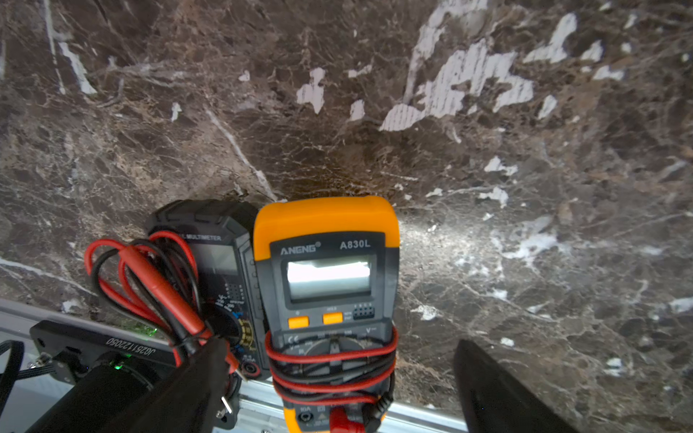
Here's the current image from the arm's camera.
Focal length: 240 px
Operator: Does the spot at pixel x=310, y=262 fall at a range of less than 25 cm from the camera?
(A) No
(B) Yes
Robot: (B) Yes
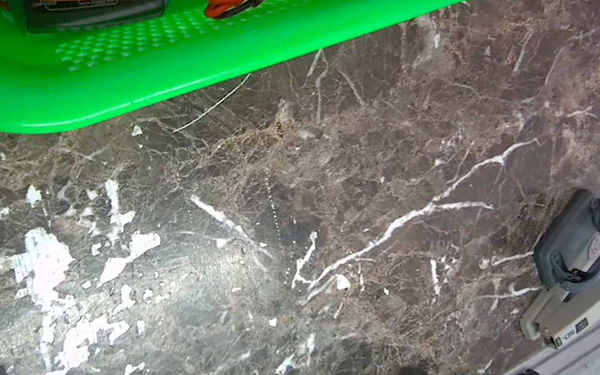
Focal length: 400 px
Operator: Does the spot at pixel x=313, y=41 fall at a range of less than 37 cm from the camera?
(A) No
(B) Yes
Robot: (B) Yes
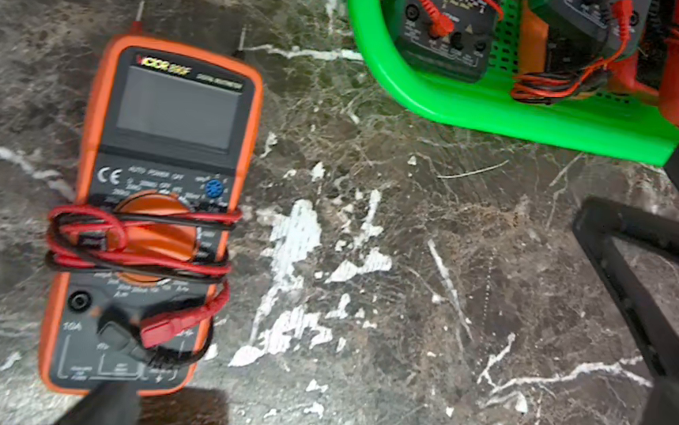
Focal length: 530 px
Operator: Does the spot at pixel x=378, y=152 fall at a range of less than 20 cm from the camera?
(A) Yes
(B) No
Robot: (B) No
